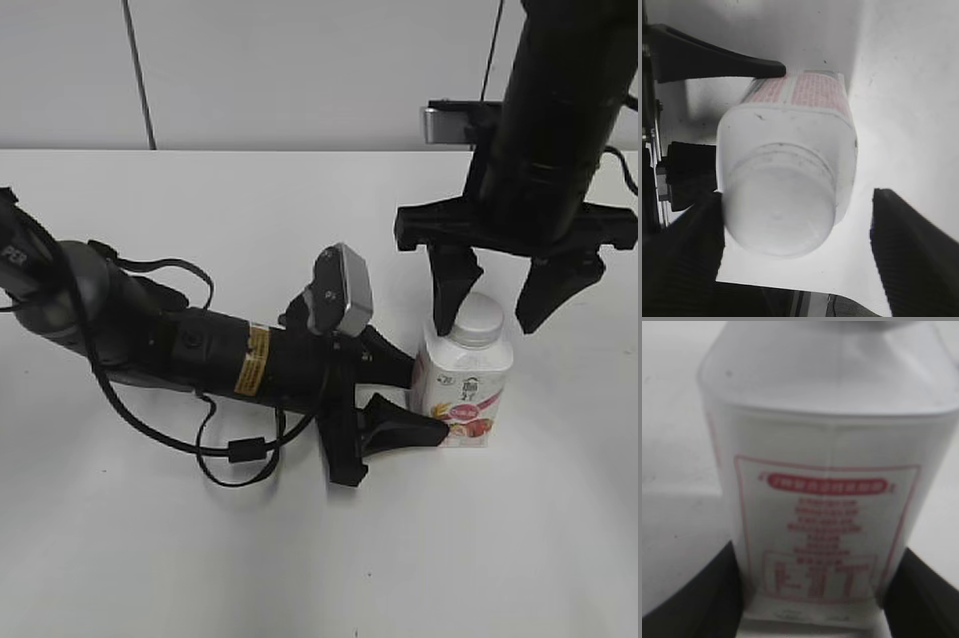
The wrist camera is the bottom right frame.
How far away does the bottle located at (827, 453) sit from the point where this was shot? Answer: About 7.2 centimetres.
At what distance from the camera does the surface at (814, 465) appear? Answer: About 7.1 centimetres.
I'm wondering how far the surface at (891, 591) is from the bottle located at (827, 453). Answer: About 4.9 centimetres.
